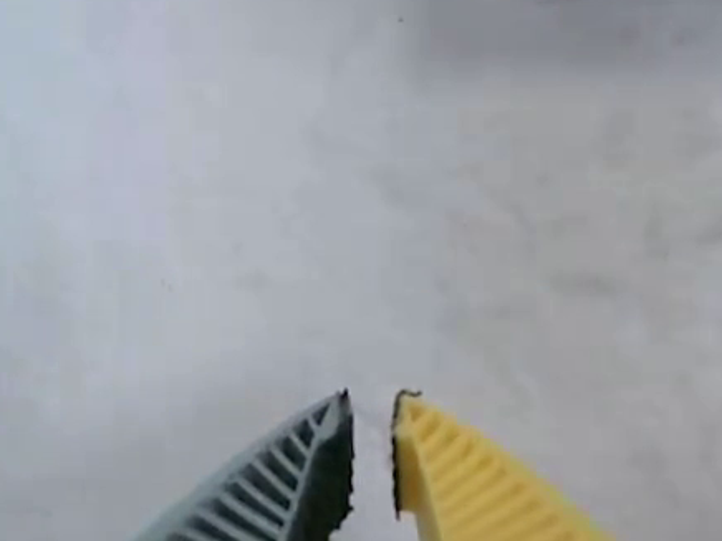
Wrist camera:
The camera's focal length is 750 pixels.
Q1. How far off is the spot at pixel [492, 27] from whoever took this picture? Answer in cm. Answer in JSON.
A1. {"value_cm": 20.7}

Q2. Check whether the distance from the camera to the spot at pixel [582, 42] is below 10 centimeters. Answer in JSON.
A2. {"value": false}

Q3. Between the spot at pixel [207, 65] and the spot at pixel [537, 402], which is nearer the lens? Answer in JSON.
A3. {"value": "spot at pixel [537, 402]"}

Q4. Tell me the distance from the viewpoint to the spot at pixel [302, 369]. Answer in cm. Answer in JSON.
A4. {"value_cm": 18.1}

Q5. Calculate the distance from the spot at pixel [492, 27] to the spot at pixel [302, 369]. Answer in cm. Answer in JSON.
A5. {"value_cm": 10.9}

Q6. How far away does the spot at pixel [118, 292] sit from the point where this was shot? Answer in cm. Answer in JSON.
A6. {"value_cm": 19.8}

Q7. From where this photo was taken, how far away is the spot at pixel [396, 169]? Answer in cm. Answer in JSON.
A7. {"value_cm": 19.5}

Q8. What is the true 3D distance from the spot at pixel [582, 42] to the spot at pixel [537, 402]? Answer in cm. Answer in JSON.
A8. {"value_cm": 10.1}

